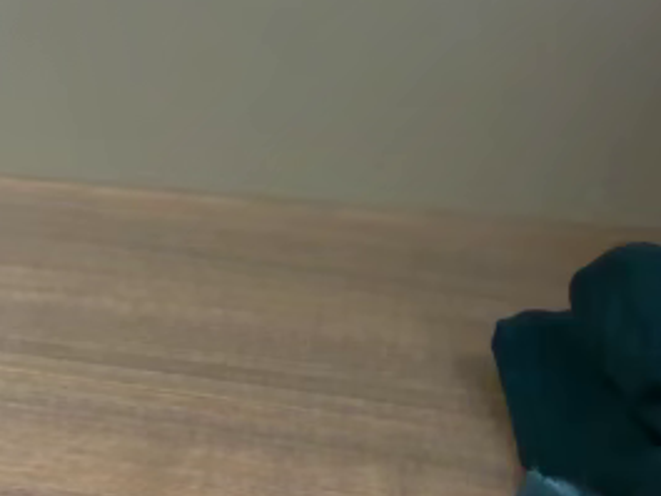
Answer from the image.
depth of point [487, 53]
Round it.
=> Approximately 59 cm.
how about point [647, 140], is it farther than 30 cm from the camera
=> Yes.
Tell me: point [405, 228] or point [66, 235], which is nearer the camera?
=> Point [66, 235].
